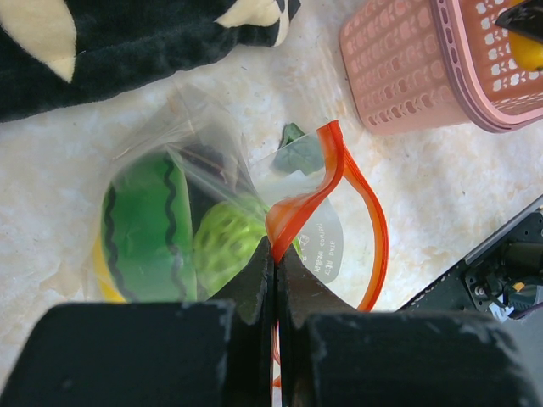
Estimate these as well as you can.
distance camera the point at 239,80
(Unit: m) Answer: 0.364
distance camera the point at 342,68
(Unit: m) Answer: 0.412
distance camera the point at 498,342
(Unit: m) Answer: 0.032
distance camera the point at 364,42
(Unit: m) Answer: 0.353
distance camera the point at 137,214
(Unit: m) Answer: 0.235
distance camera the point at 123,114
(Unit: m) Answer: 0.321
